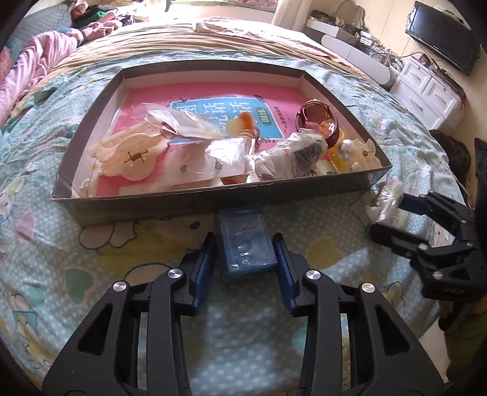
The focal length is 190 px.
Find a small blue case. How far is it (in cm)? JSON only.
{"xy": [245, 241], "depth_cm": 10.4}
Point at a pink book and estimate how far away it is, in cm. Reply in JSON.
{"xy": [213, 100], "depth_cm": 21.1}
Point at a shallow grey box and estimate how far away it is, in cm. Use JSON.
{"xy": [158, 203], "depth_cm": 10.1}
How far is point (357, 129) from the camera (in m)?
0.20
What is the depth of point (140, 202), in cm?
9.6
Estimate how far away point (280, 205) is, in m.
0.15
